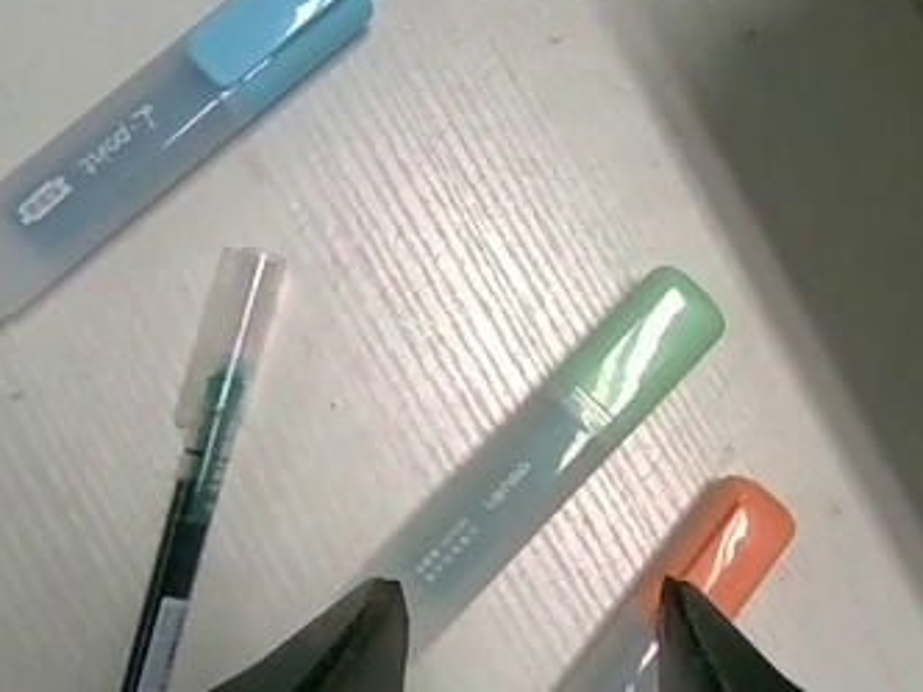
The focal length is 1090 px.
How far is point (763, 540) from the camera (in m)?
0.266
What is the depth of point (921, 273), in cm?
29.6
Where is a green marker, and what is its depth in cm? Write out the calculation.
Pixel: (554, 454)
Opposite edges: (510, 423), (578, 488)
Apparent span = √((578 - 510)² + (488 - 423)²) = 94 px
Physical span ≈ 2.3 cm
Depth = focal length × physical span / apparent span = 1090 × 2.3 / 94 = 26.7 cm
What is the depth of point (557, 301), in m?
0.276
